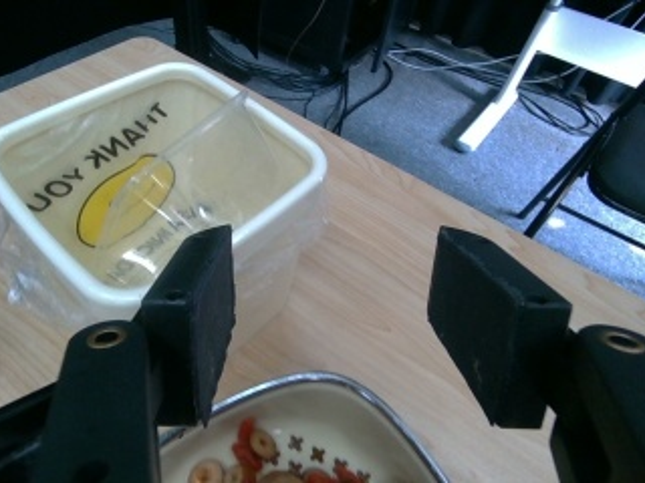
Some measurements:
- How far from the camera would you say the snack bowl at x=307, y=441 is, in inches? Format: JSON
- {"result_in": 8.0}
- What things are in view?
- Lined bin, dish with food bits, wooden table, black gripper, cables, chair, white stand leg.
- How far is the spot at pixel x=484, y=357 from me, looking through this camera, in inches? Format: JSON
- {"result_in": 3.2}
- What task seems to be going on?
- The robot seems to be clearing leftover food from a dish, perhaps into the lined bin.
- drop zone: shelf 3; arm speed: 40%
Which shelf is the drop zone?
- The drop zone is shelf 3.
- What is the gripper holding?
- The gripper isn't holding anything; its jaws are open and empty.
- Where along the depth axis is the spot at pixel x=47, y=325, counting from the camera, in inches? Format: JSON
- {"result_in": 12.6}
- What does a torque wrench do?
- It tightens a bolt or nut to a set amount of torque.
